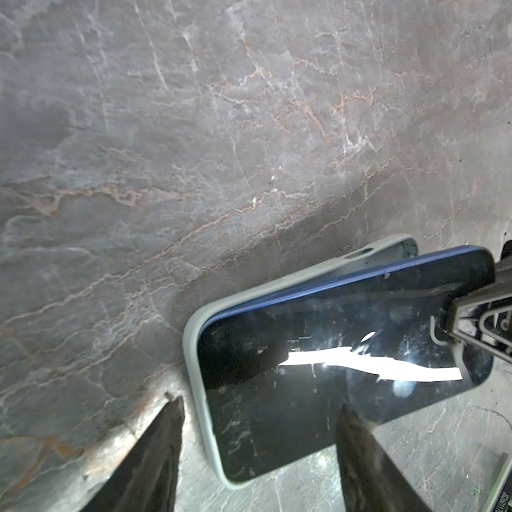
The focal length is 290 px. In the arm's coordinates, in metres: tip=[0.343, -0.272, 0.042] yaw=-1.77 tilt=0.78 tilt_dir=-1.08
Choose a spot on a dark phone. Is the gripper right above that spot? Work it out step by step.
Dark phone: at (274, 406)
Spot straight below the gripper: (224, 393)
Error right in the picture ≈ 0.020 m
Error up in the picture ≈ -0.010 m
Picture right, in the arm's axes = (cos(yaw), sin(yaw)) = (cos(-1.77), sin(-1.77)) = (-0.198, -0.980)
Picture up, in the arm's axes = (-sin(yaw), cos(yaw)) = (0.980, -0.198)
Move = error right × picture right + error up × picture up = 0.020 × (-0.198, -0.980) + (-0.010) × (0.980, -0.198) = (-0.014, -0.018) m
Goal = tip + move = (0.343, -0.272) + (-0.014, -0.018) = (0.329, -0.290) m
Distance to move = √((-0.014)² + (-0.018)²) = 0.023 m
Lined up (within 0.02 m)? 0.023 ≥ 0.02, so no
